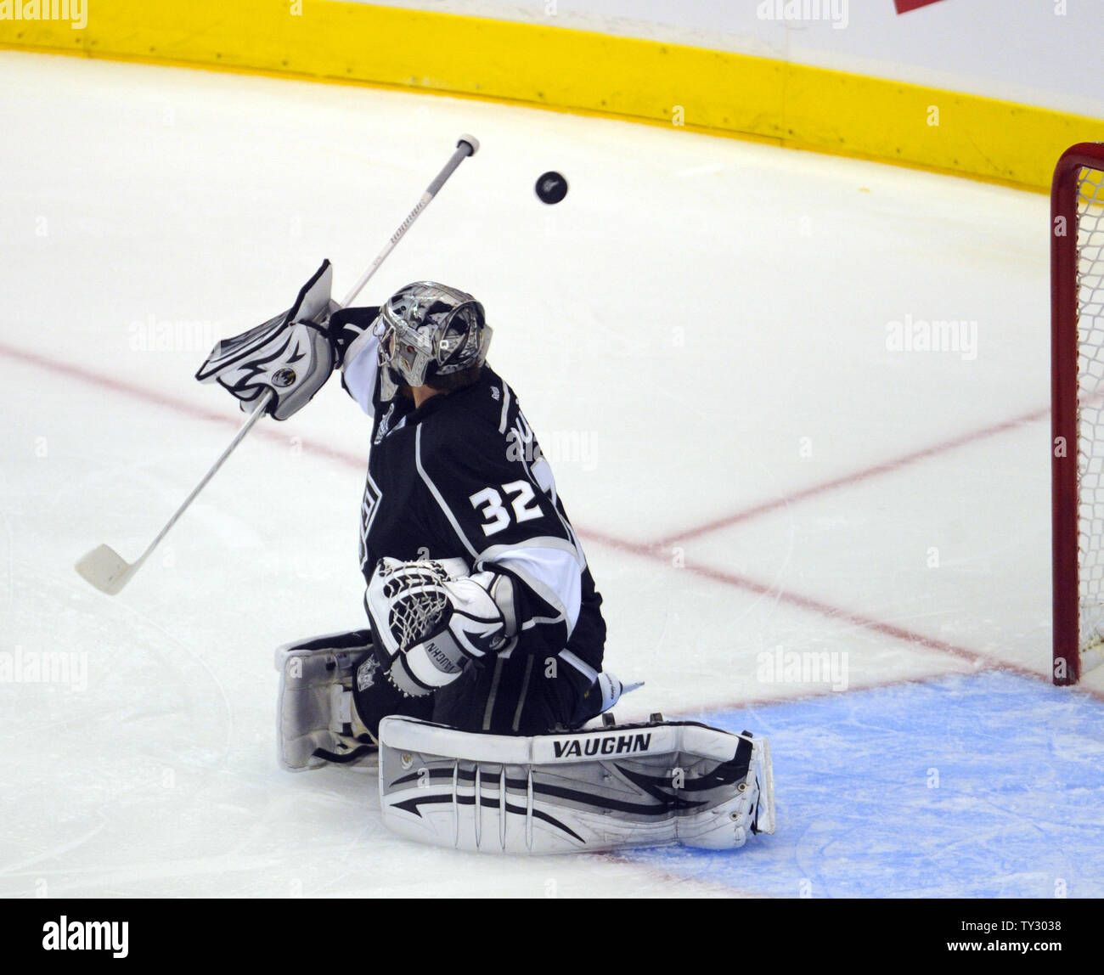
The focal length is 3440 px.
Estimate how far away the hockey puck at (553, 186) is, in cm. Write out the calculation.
Edges: (550, 170), (550, 205)
True size ≈ 5.8 cm
Apparent size = 205 − 170 = 35 px
Depth = focal length × true size ÷ apparent size = 3440 × 5.8 ÷ 35 = 570.1 cm
